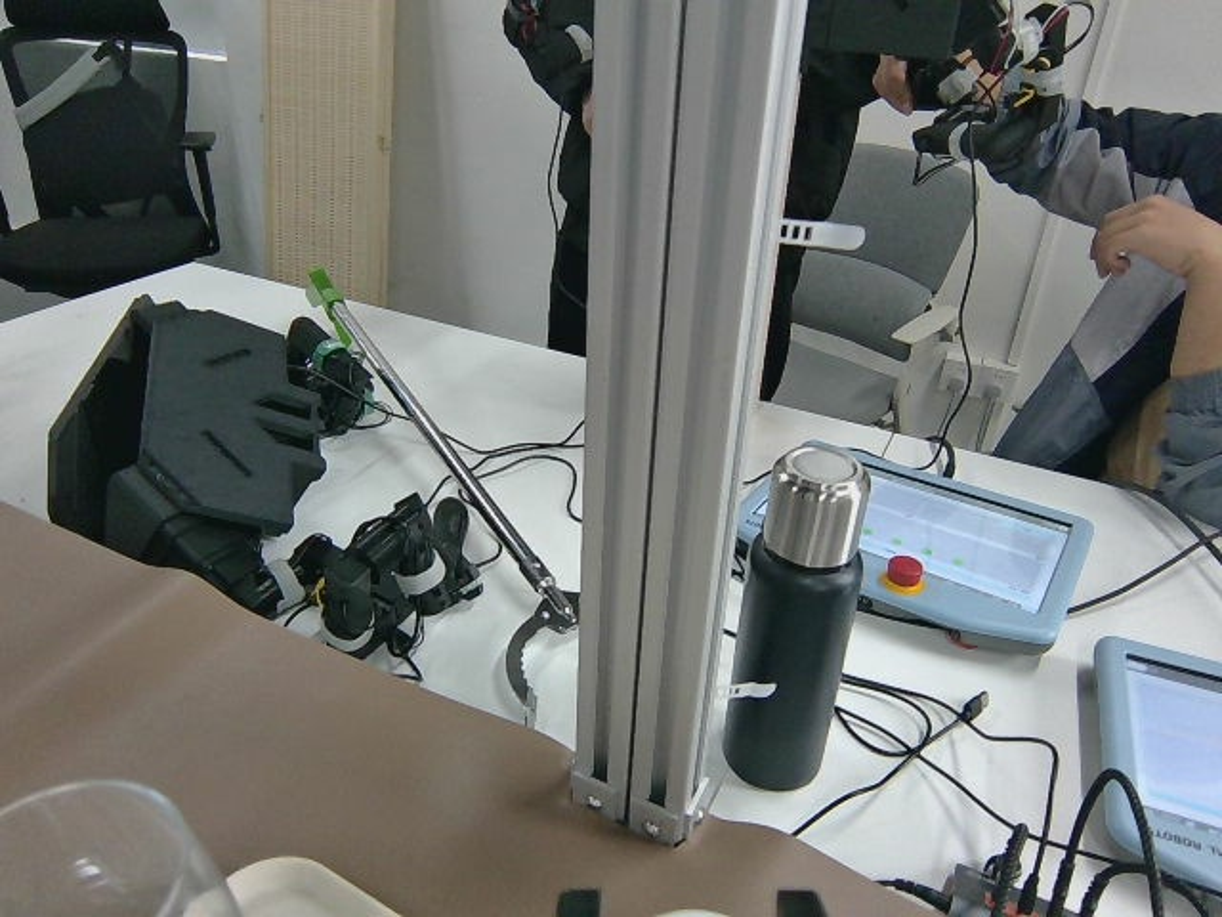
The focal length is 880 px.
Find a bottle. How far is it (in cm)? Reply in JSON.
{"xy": [804, 562], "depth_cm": 52.1}
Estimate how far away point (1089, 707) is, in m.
0.688
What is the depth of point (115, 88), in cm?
264.3
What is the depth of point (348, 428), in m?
1.023
